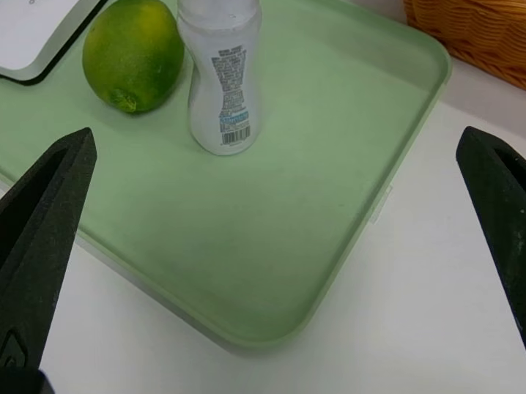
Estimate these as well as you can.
1. Give your best guess for how wide the green fruit is.
a: 6 cm
b: 4 cm
a
